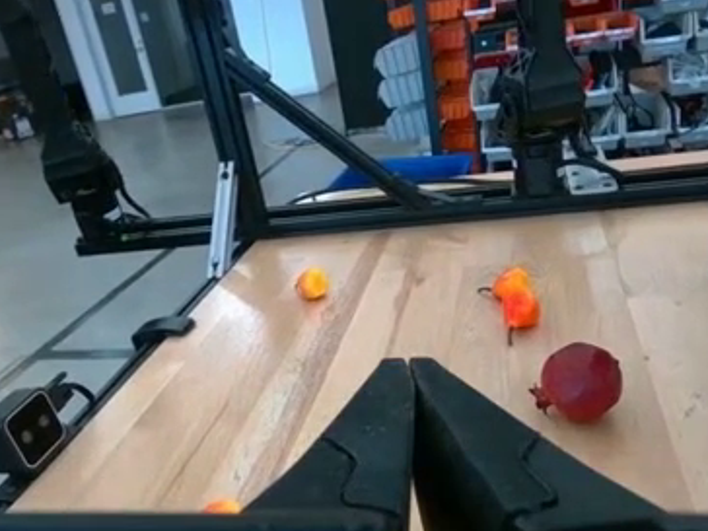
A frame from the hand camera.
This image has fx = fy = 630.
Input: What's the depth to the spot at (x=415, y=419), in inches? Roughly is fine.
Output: 3 inches
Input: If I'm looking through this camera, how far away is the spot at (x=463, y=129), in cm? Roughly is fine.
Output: 291 centimetres
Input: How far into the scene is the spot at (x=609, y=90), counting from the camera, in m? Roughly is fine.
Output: 2.29 metres
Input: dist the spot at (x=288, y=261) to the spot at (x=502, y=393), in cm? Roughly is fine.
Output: 37 centimetres
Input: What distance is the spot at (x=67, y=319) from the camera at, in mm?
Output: 2956 millimetres
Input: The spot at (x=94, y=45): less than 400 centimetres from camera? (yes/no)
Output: no
